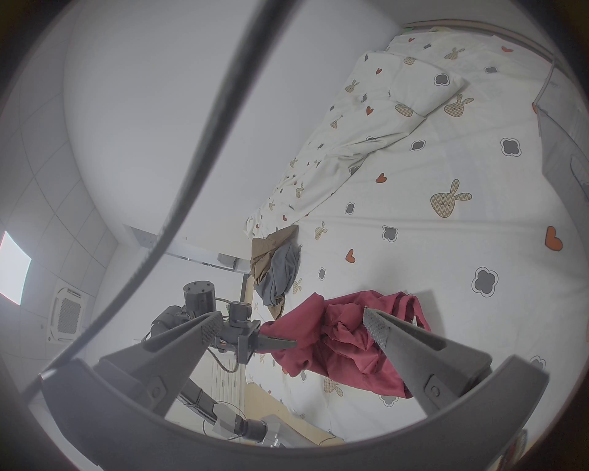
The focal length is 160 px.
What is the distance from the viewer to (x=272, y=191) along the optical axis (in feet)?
4.216

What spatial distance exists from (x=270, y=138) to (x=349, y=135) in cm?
64.0

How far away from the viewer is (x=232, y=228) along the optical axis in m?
1.800

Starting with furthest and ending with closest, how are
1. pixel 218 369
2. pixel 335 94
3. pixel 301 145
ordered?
pixel 218 369 → pixel 301 145 → pixel 335 94

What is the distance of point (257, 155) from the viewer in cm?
104.8

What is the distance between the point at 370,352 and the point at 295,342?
16.4 cm

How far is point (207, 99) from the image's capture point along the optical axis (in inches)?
27.29

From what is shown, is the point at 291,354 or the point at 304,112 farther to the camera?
the point at 304,112

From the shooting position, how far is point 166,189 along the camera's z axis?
1257mm

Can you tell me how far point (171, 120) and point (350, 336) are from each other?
1.446m

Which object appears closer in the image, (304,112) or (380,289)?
(380,289)

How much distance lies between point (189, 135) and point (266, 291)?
114.6cm

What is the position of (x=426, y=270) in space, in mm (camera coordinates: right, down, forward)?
(260, 68, 252)

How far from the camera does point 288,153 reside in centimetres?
103.4

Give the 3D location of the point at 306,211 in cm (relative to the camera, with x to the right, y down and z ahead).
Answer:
(6.6, -12.0, 80.4)

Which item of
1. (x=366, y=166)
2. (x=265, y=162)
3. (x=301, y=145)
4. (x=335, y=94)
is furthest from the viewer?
(x=265, y=162)

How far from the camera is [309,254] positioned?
0.673 metres

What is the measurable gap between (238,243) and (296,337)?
6.391 feet

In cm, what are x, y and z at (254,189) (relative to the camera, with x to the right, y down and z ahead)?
(-33.7, -39.5, 130.8)

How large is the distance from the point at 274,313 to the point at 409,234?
71.6 centimetres

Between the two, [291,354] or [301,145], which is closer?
[291,354]

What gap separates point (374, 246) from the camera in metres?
0.389

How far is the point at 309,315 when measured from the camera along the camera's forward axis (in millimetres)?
303
